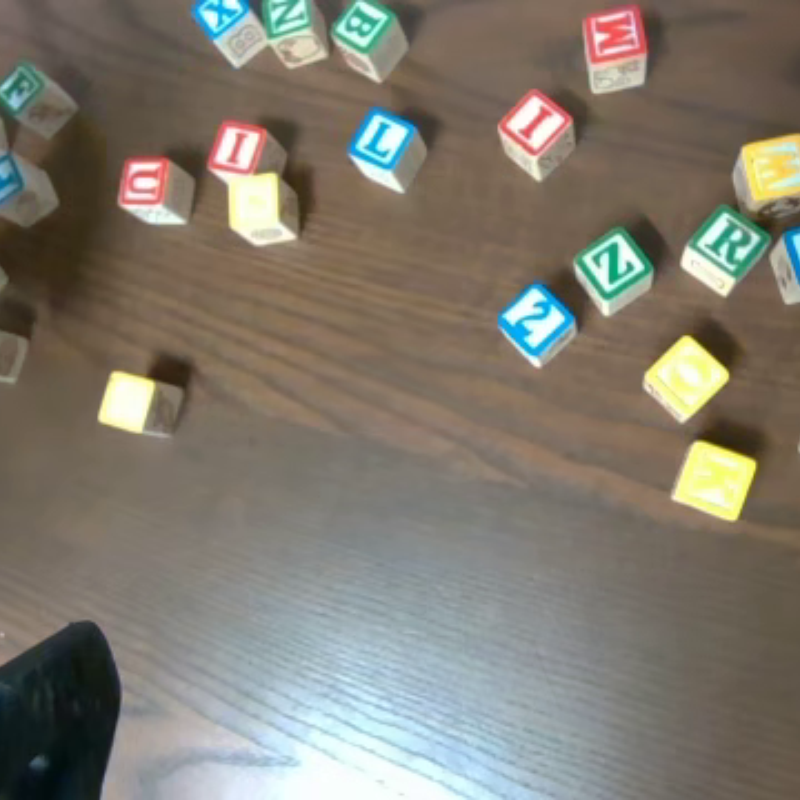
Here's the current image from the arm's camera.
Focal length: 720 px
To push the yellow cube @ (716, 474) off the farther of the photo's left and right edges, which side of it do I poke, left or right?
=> right
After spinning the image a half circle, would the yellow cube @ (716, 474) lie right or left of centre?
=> left
